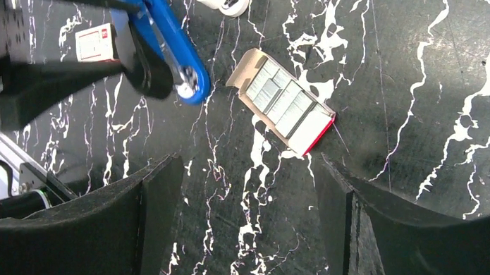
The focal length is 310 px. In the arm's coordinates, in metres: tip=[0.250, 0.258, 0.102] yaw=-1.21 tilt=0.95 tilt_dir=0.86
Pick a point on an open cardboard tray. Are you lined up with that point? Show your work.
Open cardboard tray: at (283, 100)
Where the gripper would land if lowered straight down: (308, 143)
Gap right in the image ≈ -0.023 m
Gap up in the image ≈ 0.030 m
Image right, in the arm's axes = (cos(yaw), sin(yaw)) = (cos(-1.21), sin(-1.21)) = (0.353, -0.936)
Image up, in the arm's axes = (-sin(yaw), cos(yaw)) = (0.936, 0.353)
Move = gap right · image right + gap up · image up = -0.023 · (0.353, -0.936) + 0.030 · (0.936, 0.353) = (0.020, 0.032) m
Goal = tip + move = (0.250, 0.258) + (0.020, 0.032) = (0.270, 0.290) m
Length of the move = √(0.020² + 0.032²) = 0.038 m
Lined up (within 0.02 m)? 0.038 ≥ 0.02, so no
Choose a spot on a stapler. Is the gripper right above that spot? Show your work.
Stapler: at (163, 30)
Where the gripper would land if lowered straight down: (308, 143)
Gap right in the image ≈ -0.134 m
Gap up in the image ≈ 0.091 m
Image right, in the arm's axes = (cos(yaw), sin(yaw)) = (cos(-1.21), sin(-1.21)) = (0.353, -0.936)
Image up, in the arm's axes = (-sin(yaw), cos(yaw)) = (0.936, 0.353)
Move = gap right · image right + gap up · image up = -0.134 · (0.353, -0.936) + 0.091 · (0.936, 0.353) = (0.038, 0.158) m
Goal = tip + move = (0.250, 0.258) + (0.038, 0.158) = (0.288, 0.416) m
Length of the move = √(0.038² + 0.158²) = 0.163 m
Lined up (within 0.02 m)? 0.163 ≥ 0.02, so no
